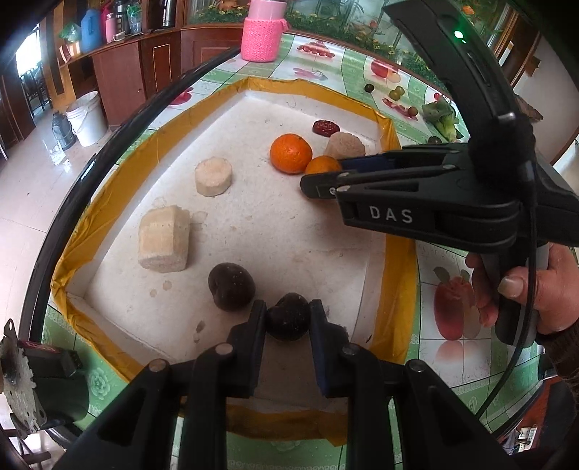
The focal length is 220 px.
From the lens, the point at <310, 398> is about 11 centimetres away.
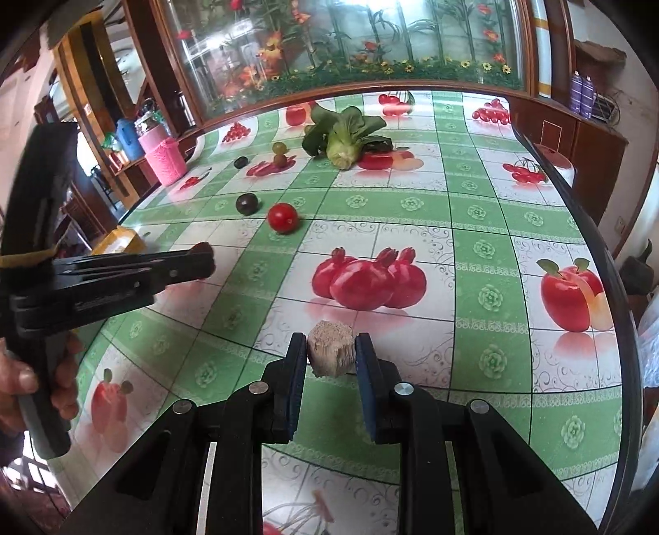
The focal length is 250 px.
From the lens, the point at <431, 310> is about 16 centimetres away.
